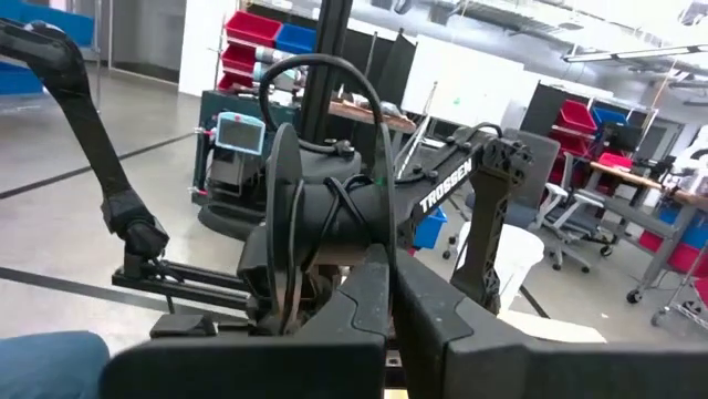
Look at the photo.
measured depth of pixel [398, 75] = 384cm
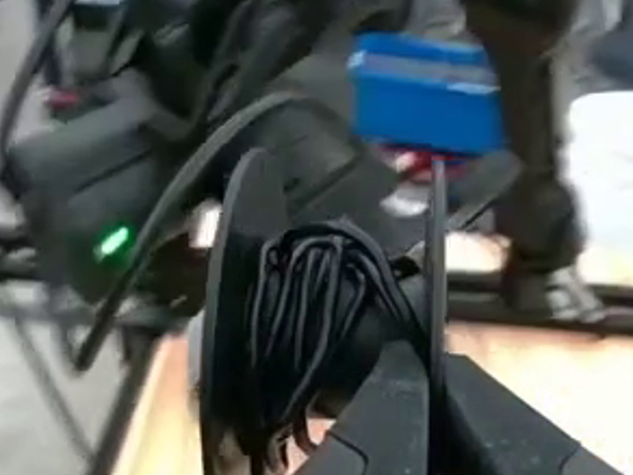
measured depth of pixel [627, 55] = 271cm
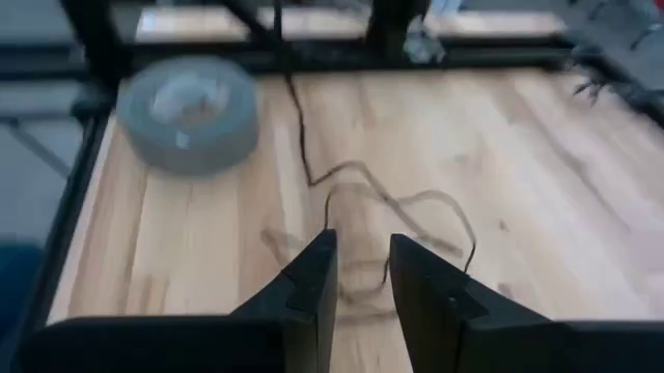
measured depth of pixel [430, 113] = 44cm
